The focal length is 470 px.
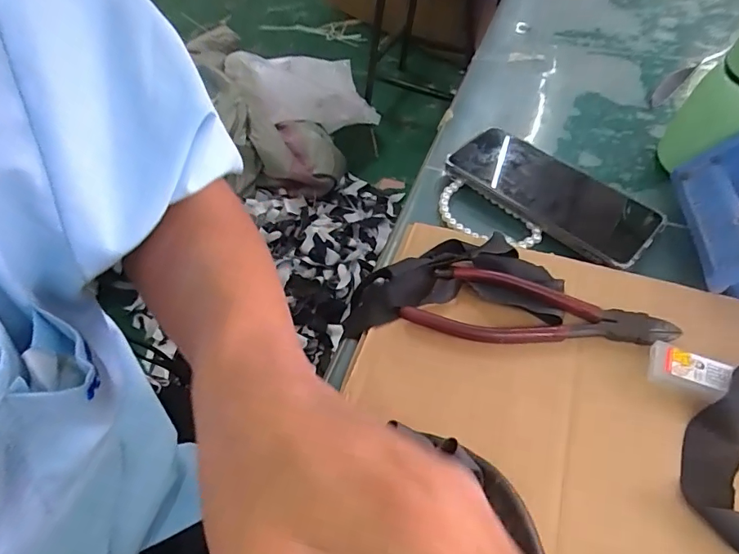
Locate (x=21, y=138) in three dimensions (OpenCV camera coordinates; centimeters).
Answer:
(-12.8, -5.1, 17.2)

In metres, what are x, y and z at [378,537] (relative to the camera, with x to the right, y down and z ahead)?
(0.002, 0.058, 0.103)

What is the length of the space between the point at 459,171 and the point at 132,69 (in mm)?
251

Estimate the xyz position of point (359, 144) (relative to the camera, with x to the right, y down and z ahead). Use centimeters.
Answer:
(-3.5, -45.0, 157.5)

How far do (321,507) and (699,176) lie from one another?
38.1 centimetres

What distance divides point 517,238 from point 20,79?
310 millimetres

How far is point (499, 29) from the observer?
1.944ft

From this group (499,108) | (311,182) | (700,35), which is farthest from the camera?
(311,182)

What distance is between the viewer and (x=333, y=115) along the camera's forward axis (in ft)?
4.97

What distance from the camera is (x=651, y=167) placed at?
41.6cm

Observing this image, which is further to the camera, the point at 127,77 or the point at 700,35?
the point at 700,35

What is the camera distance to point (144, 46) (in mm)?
212

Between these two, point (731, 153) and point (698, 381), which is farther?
point (731, 153)

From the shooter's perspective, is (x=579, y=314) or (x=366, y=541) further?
(x=579, y=314)

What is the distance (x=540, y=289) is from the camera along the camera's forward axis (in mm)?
309

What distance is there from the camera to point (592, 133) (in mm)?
445

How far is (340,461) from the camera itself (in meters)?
0.11

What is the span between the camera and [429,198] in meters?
0.40

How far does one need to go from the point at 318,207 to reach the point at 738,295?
116.0cm

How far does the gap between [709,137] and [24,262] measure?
47.5 cm

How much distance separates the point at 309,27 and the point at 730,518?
250.4 cm

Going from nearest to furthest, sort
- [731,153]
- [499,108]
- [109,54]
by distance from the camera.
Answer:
[109,54]
[731,153]
[499,108]

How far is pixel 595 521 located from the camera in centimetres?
24.2
